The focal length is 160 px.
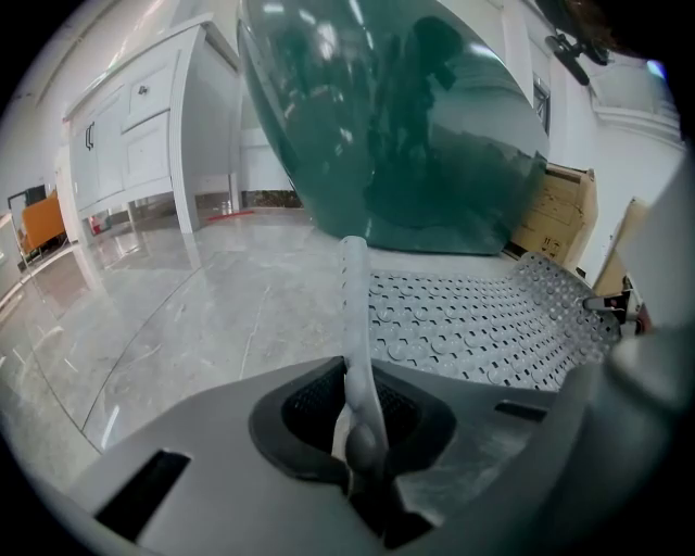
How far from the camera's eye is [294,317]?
0.193 meters

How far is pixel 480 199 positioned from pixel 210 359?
1.933ft

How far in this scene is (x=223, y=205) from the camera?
74.1 centimetres

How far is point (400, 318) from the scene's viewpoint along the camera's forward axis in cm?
20.7

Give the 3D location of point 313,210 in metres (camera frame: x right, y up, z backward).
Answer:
(-0.090, 0.186, -0.424)

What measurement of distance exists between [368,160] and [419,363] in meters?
0.343

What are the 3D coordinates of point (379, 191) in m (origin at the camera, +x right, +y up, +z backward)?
(0.069, 0.182, -0.319)

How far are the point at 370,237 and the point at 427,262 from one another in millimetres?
154

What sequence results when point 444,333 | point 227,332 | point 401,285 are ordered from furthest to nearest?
point 401,285 → point 444,333 → point 227,332

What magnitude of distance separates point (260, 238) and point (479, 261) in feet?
2.221

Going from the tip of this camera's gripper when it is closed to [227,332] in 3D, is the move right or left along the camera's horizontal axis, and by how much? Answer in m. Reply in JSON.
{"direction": "left", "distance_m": 0.144}

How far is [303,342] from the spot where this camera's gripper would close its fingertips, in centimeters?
7.8

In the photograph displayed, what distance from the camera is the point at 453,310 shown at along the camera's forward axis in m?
0.227

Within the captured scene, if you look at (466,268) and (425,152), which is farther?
(466,268)

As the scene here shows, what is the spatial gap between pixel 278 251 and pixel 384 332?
0.924 ft

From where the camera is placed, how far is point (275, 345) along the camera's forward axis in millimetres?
157

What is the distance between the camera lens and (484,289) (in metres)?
0.288

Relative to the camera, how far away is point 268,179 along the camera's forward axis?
2.354 feet

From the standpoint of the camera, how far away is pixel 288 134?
27.6 cm

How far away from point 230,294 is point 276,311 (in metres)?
0.083

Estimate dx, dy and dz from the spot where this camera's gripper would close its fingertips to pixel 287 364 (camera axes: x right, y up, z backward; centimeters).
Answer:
(-6.5, -2.9, -3.2)

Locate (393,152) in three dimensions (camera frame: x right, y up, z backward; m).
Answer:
(0.088, 0.235, -0.256)

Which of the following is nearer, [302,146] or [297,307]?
[297,307]

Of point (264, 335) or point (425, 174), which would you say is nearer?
point (264, 335)

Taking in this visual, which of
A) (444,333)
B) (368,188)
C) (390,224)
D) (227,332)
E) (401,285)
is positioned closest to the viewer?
(227,332)

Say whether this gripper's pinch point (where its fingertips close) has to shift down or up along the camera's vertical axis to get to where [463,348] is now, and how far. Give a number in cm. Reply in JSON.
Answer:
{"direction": "down", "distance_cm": 3.4}

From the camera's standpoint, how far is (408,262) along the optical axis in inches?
14.46
